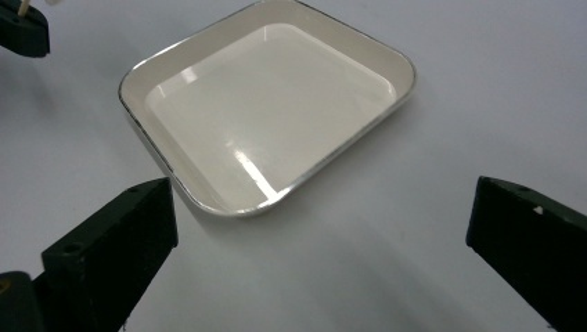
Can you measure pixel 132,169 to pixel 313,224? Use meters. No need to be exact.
approx 0.11 meters
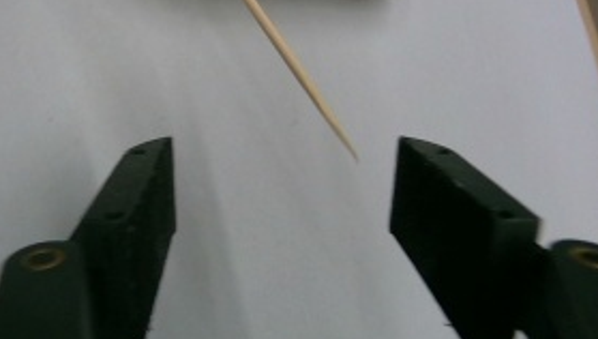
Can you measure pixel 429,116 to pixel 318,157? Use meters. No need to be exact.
approx 0.08 meters
